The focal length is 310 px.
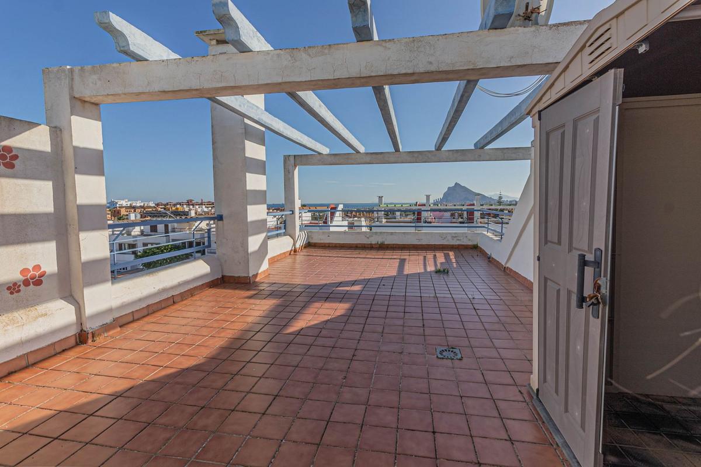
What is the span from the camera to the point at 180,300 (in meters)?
3.97

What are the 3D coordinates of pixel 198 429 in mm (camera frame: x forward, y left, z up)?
(1665, 819, -1062)

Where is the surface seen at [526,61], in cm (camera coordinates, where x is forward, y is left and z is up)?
(231, -132, 129)

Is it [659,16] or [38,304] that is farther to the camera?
[38,304]

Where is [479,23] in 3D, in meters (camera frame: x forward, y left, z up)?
(2.72, -1.14, 1.86)

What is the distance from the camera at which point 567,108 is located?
1450 millimetres

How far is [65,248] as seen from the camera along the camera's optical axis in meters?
2.73

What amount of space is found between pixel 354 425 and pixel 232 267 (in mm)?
3704

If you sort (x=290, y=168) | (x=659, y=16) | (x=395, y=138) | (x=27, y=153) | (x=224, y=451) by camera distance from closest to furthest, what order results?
(x=659, y=16), (x=224, y=451), (x=27, y=153), (x=395, y=138), (x=290, y=168)

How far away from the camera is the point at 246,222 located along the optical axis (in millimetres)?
4711

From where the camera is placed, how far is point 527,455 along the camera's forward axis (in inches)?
58.1

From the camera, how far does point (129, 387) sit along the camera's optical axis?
81.7 inches

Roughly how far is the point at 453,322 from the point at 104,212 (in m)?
3.64

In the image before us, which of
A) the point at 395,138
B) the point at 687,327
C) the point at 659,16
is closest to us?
the point at 659,16

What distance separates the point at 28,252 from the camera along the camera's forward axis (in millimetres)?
2455

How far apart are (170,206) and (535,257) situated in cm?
3478

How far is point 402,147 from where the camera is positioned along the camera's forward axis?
277 inches

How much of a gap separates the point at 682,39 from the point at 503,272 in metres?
4.72

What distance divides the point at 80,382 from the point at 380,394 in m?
2.09

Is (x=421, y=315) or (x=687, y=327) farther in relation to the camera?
(x=421, y=315)

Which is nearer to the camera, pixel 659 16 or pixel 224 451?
pixel 659 16

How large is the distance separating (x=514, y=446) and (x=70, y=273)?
3.62m

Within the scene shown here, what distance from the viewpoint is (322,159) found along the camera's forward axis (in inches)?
315
